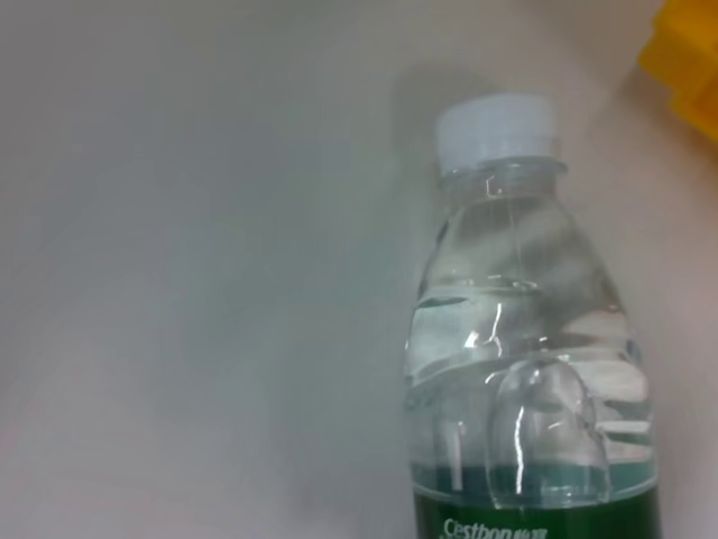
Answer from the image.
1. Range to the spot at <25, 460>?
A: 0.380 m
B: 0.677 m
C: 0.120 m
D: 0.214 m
D
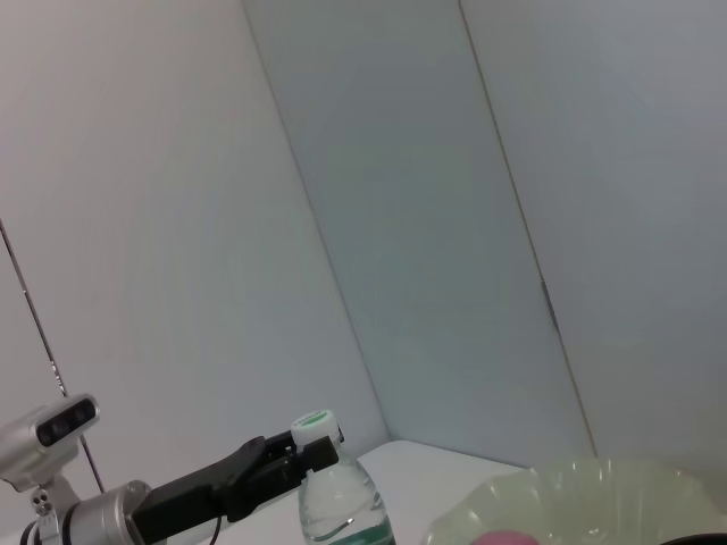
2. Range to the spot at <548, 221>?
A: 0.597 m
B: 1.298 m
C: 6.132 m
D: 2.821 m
A
